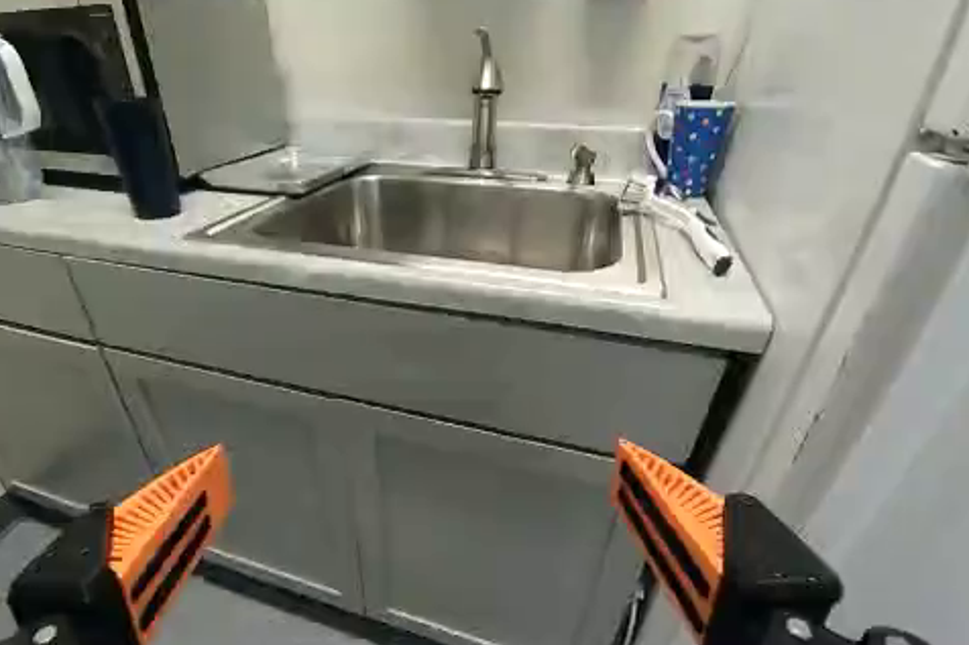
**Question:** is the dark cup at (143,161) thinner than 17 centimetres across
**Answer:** Yes

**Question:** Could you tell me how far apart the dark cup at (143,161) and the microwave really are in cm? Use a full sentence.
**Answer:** In the real scene, the dark cup at (143,161) and the microwave are separated by 30.8 centimetres, point to point.

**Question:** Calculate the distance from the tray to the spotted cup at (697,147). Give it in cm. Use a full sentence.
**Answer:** Measured in 3D, the distance from the tray to the spotted cup at (697,147) is 71.9 centimetres.

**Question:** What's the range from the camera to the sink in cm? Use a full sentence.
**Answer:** Looking through the camera, the sink is about 92.9 centimetres away.

